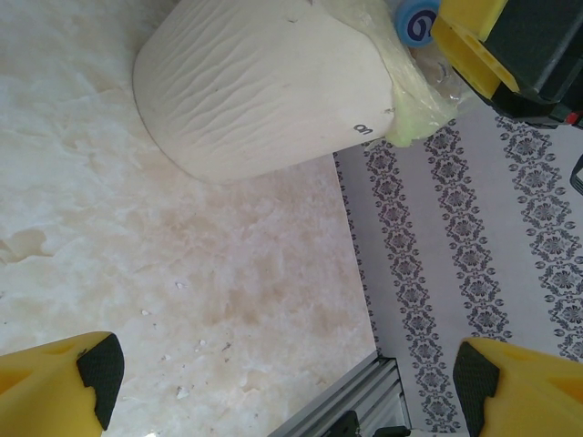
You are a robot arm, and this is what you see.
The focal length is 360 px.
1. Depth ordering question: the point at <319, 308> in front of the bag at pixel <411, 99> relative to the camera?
No
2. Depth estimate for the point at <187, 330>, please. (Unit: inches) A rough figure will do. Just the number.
16
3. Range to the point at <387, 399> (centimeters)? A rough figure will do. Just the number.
73
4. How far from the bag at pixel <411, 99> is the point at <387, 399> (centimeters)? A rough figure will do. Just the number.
65
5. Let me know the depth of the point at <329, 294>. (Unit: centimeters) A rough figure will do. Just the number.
65
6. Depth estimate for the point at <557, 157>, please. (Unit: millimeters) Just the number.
605
